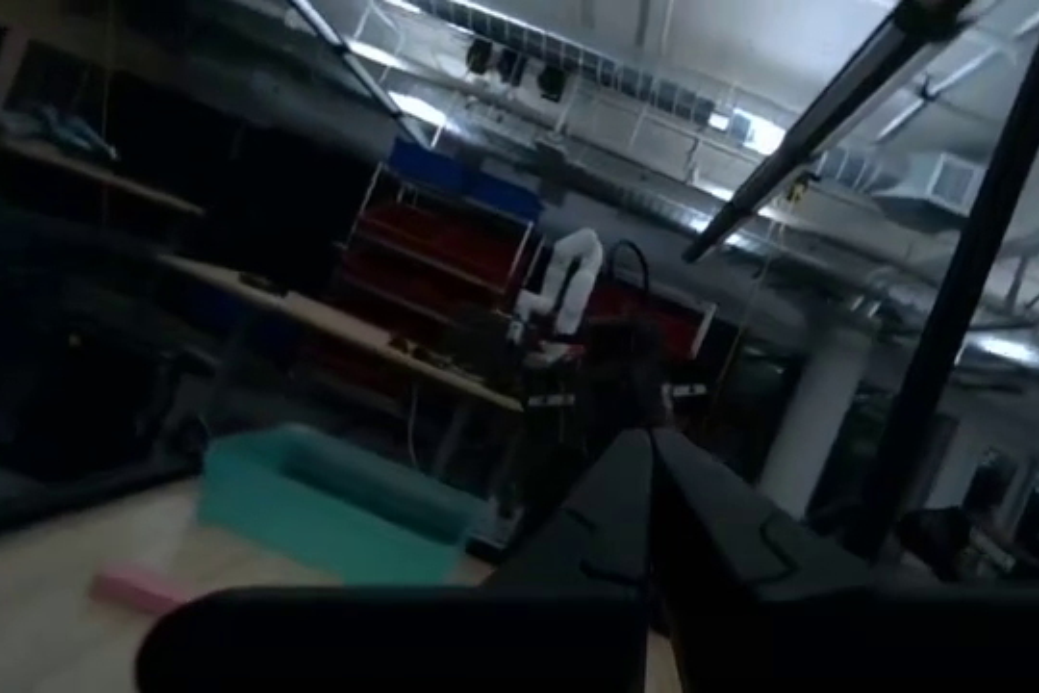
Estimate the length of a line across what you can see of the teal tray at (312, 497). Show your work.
Physical span ≈ 25.5 cm
Opposite edges: (209, 453), (459, 559)
Span in the image = √((459 − 209)² + (559 − 453)²) = 272 px
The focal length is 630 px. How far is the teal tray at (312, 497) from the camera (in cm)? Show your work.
Distance = focal length × physical span / span in the image = 630 × 25.5 / 272 = 59.1 cm
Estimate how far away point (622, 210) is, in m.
4.67
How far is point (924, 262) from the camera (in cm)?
417.3
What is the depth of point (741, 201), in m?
3.81
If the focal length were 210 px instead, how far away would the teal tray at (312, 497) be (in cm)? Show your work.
Distance = focal length × physical span / span in the image = 210 × 25.5 / 272 = 19.7 cm
